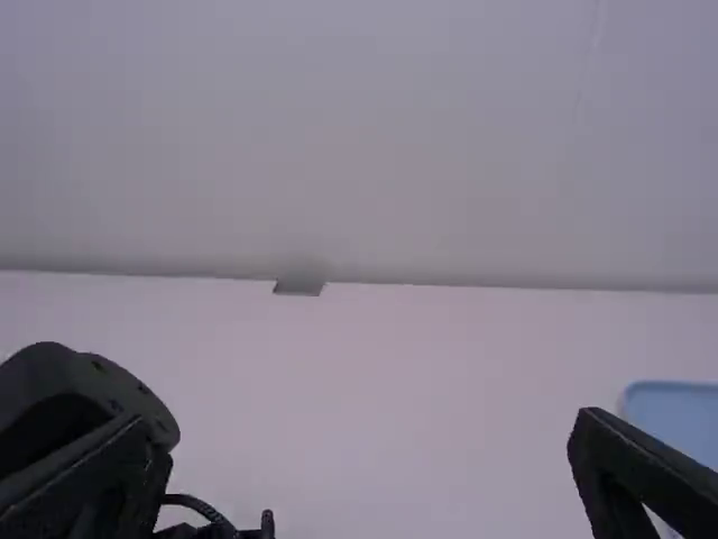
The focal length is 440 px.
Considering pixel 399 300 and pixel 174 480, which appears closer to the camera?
pixel 174 480

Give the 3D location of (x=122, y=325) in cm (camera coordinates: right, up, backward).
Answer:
(-29.7, -6.3, -54.7)

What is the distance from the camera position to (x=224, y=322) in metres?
0.54

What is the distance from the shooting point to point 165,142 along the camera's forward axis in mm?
545

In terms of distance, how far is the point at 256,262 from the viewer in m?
0.62

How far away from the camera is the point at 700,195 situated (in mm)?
487

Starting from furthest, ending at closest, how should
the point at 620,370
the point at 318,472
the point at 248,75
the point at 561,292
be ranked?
the point at 561,292, the point at 248,75, the point at 620,370, the point at 318,472

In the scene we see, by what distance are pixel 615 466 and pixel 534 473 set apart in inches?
12.55

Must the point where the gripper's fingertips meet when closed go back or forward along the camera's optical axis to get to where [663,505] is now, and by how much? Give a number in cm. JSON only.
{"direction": "back", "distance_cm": 2.8}

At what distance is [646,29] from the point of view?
1.346 ft

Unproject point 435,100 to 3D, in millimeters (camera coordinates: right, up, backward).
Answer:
(81, 188, -473)

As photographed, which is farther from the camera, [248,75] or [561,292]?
[561,292]

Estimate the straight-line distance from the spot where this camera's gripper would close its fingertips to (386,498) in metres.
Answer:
0.29

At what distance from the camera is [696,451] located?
0.36 m

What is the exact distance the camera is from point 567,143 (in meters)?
0.48

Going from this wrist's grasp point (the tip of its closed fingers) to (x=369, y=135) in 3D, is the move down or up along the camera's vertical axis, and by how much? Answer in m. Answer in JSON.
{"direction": "up", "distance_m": 0.194}

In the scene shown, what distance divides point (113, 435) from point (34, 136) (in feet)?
2.13

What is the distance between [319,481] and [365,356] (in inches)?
5.77

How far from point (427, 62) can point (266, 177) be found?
234 millimetres

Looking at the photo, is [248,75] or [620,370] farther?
[248,75]

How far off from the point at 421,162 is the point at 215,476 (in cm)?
38.6

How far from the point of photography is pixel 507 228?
542mm

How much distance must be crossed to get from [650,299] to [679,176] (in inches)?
5.68

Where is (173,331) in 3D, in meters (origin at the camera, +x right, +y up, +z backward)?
(-0.225, -0.069, -0.529)

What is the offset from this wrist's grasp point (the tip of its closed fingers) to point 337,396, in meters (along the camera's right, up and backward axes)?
(-0.024, -0.085, -0.338)

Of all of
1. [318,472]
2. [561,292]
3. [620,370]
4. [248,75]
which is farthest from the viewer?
[561,292]

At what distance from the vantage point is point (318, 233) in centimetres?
58.4
